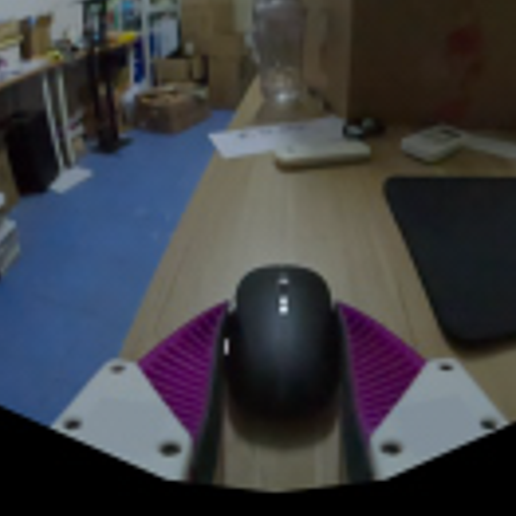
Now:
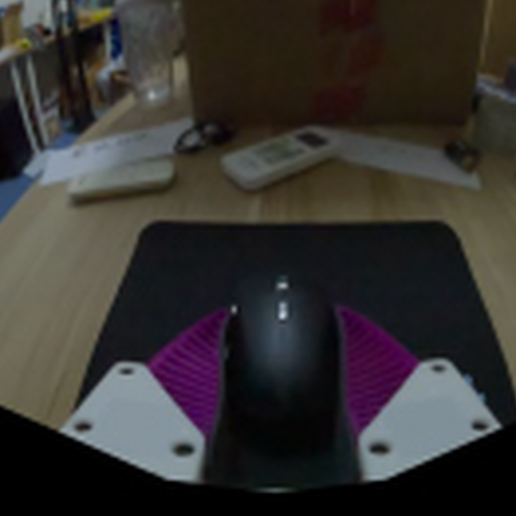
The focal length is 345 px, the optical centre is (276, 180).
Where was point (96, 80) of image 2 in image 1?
[120, 102]
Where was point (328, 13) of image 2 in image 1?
[452, 41]
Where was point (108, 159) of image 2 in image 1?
[285, 140]
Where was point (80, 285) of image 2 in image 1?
[356, 223]
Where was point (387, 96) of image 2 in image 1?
[482, 106]
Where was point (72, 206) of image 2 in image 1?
[286, 172]
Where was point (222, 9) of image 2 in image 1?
[383, 28]
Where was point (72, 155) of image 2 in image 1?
[238, 137]
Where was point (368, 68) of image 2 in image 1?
[472, 84]
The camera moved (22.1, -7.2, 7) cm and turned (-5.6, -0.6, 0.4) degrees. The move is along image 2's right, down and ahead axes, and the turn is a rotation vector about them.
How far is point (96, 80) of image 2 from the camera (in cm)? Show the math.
In image 1: (120, 102)
Lens distortion: too large to triangulate
Estimated depth ~ 251.6 cm
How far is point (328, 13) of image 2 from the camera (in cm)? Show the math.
In image 1: (452, 41)
Lens distortion: too large to triangulate
Estimated depth ~ 36.9 cm
